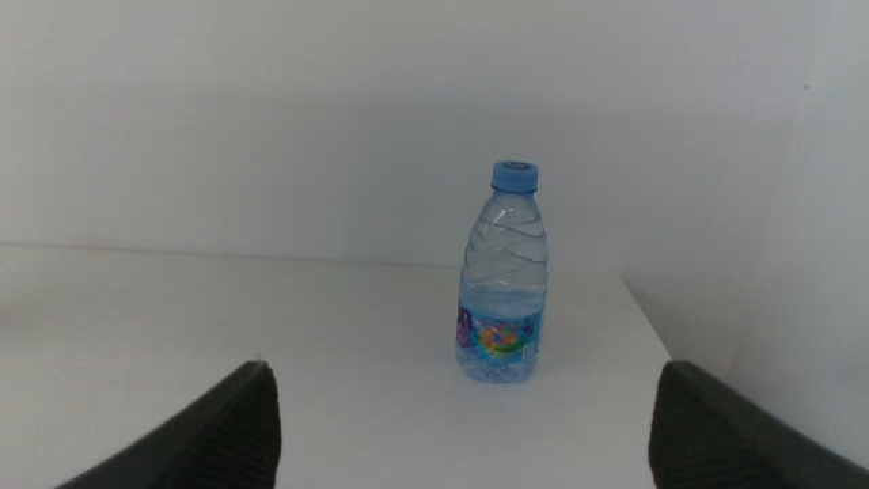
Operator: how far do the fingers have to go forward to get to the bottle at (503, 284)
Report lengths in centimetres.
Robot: approximately 30.1 cm
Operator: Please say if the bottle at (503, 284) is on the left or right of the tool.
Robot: right
